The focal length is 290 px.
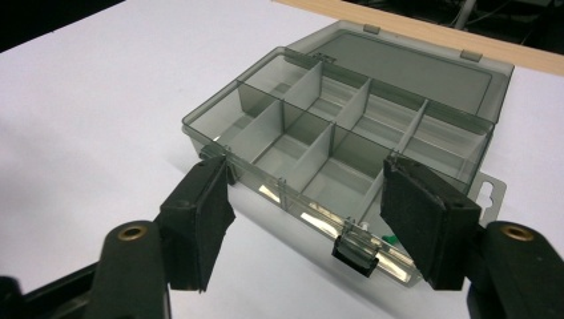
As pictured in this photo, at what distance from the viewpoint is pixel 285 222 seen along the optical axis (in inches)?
8.27

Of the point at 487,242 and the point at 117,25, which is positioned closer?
the point at 487,242

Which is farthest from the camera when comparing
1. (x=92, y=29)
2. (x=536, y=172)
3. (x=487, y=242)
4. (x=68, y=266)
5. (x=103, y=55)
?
(x=92, y=29)

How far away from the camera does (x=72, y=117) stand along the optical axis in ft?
0.953

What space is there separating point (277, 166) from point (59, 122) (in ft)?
0.743

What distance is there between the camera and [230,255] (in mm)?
196

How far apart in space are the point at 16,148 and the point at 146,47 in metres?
0.185

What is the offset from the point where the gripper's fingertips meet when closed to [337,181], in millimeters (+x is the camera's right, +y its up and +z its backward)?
(35, -11, -116)

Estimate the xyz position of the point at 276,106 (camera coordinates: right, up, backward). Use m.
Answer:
(-0.004, 0.041, -0.231)

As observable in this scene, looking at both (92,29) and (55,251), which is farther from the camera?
(92,29)

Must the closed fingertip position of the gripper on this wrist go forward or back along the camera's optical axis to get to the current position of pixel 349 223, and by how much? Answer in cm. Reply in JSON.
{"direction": "forward", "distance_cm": 5.0}

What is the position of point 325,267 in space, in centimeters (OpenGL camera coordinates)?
(2.9, -7.1, -18.9)

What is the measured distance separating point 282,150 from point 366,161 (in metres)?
0.072

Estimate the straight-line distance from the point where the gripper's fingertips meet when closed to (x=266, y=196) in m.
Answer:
0.108

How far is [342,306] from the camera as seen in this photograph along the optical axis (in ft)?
0.571

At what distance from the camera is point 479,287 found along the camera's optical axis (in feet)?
0.208

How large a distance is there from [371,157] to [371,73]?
0.441 ft

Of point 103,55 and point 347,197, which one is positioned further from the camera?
point 103,55

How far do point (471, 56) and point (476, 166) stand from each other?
184mm

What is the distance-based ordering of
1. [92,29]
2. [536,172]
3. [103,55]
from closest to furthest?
[536,172], [103,55], [92,29]

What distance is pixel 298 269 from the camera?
0.619 feet

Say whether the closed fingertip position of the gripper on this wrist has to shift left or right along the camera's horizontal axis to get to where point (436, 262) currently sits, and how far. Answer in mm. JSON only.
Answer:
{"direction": "right", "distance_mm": 30}

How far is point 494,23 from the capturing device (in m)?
1.425

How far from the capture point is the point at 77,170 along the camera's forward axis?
0.247 m

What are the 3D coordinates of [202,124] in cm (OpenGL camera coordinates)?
(-6.5, 2.9, -23.7)

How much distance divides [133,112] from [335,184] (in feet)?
0.702

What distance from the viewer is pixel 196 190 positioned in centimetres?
7.3
